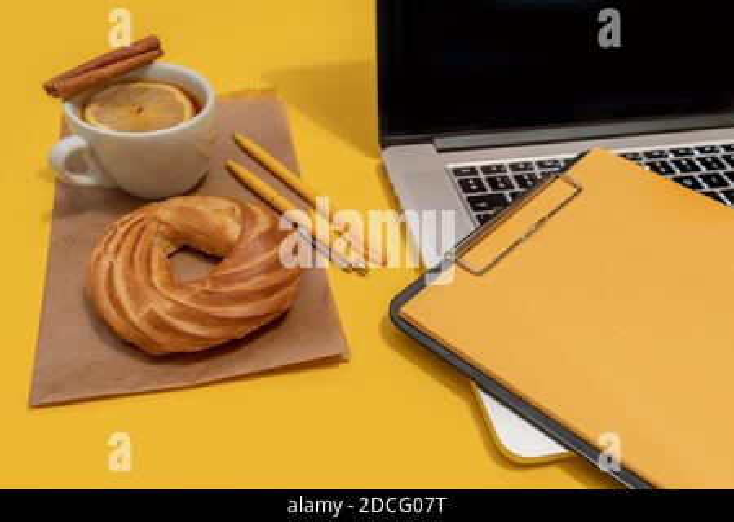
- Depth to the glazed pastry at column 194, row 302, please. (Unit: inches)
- Roughly 23.5 inches.
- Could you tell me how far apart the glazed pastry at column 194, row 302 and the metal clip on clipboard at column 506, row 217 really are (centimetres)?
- Roughly 19.5 centimetres.
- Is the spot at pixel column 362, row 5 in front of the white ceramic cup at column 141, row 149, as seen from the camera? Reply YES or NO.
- NO
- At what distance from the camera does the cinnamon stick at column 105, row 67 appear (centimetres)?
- I'd estimate 68.7 centimetres.
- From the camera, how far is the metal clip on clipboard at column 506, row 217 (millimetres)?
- Roughly 659 millimetres from the viewpoint.
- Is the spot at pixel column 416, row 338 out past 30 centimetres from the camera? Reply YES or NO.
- YES
